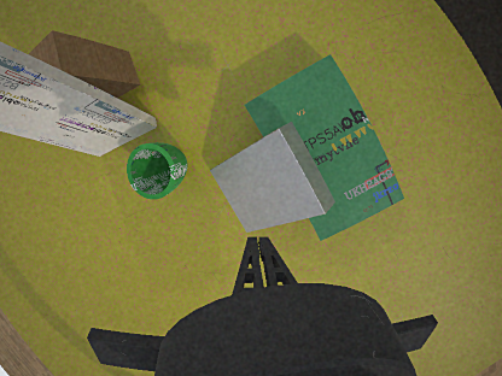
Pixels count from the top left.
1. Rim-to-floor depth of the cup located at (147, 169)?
about 4 cm
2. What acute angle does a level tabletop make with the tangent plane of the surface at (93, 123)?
about 70°
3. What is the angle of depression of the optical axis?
about 73°
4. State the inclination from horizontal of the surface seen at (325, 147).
about 0°
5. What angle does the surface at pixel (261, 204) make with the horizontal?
about 33°
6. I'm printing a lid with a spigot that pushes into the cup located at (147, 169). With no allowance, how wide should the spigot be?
about 4 cm
